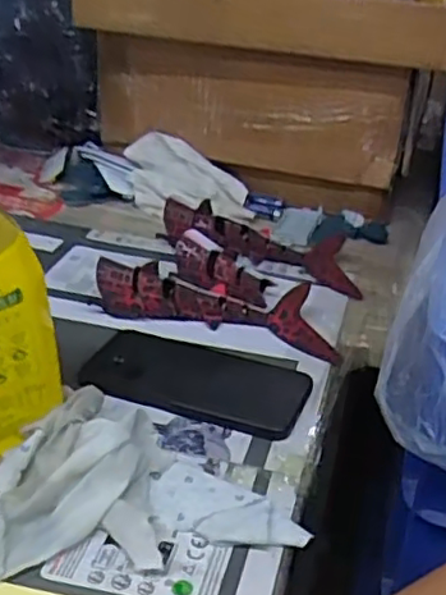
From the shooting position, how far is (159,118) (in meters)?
0.871

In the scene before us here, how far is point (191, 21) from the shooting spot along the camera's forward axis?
0.767 m

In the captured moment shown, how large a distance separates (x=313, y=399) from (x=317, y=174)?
1.130ft

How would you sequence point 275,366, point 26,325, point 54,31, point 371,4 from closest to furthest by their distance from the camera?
point 26,325
point 275,366
point 371,4
point 54,31

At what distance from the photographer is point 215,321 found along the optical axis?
2.105 feet

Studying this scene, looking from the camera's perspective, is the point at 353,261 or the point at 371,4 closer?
the point at 371,4

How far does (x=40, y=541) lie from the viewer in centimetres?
42.0

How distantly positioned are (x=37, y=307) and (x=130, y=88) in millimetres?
471

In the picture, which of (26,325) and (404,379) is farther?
(404,379)

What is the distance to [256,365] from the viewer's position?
0.574 metres

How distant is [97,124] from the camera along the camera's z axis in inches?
36.68

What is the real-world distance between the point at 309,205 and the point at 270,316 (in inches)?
10.06

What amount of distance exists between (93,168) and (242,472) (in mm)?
510

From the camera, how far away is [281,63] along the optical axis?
30.64 inches

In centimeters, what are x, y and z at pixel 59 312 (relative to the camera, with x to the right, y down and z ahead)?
(-13.9, 1.5, 65.3)

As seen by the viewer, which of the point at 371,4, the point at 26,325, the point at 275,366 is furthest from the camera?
the point at 371,4

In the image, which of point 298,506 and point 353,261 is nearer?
point 298,506

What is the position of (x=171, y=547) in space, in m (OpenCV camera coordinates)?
(-0.030, 0.146, 0.428)

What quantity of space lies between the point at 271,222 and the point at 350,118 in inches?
5.37

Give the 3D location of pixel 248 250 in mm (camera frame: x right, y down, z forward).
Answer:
(26, -44, 750)

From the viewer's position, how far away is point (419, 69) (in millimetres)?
761

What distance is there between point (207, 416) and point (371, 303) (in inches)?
9.55

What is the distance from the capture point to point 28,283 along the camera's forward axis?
437 millimetres
